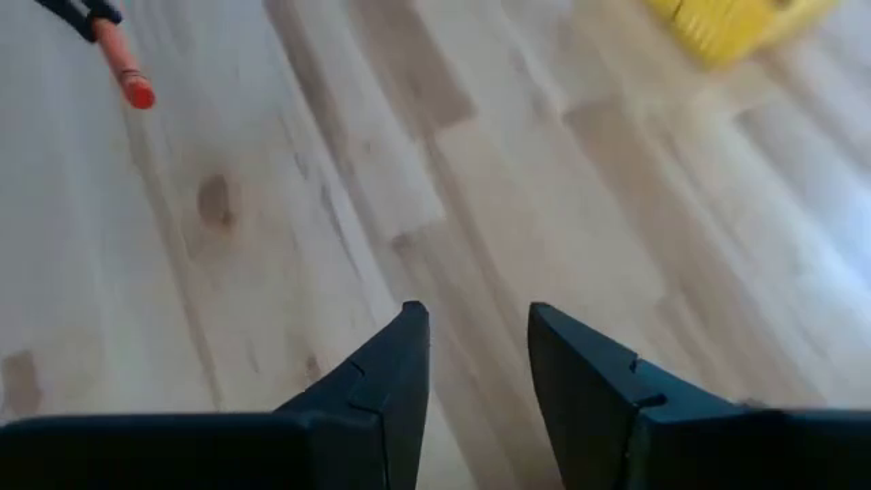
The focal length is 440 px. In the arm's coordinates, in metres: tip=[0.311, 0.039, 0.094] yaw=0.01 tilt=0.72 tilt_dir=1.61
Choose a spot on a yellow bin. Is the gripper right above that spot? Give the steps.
Yellow bin: at (721, 27)
Spot straight below the gripper: (471, 364)
Offset right in the picture ≈ 0.143 m
Offset up in the picture ≈ 0.183 m
Picture right, in the arm's axes = (cos(yaw), sin(yaw)) = (cos(0.01), sin(0.01)) = (1.000, 0.010)
Picture up, in the arm's axes = (-sin(yaw), cos(yaw)) = (-0.010, 1.000)
Move = offset right * picture right + offset up * picture up = 0.143 * (1.000, 0.010) + 0.183 * (-0.010, 1.000) = (0.141, 0.184) m
Goal = tip + move = (0.311, 0.039) + (0.141, 0.184) = (0.452, 0.223) m
Distance to move = sqrt(0.141^2 + 0.184^2) = 0.232 m
Lined up (within 0.02 m)? 0.232 >= 0.02, so no
